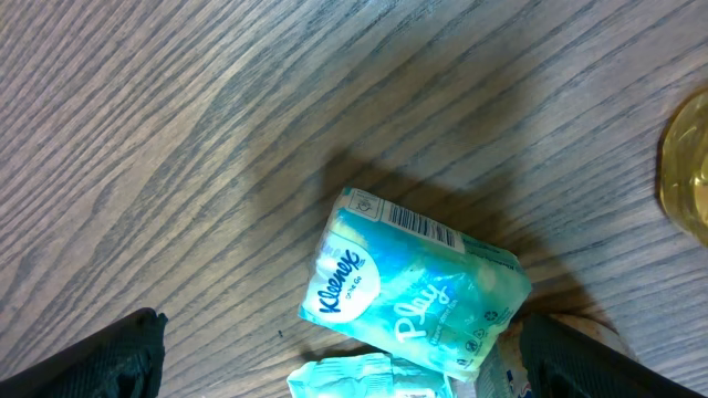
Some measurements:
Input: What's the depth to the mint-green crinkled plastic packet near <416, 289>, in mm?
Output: The mint-green crinkled plastic packet near <416, 289> sits about 127mm away.
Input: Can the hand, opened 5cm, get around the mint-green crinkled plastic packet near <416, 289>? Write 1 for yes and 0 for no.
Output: 0
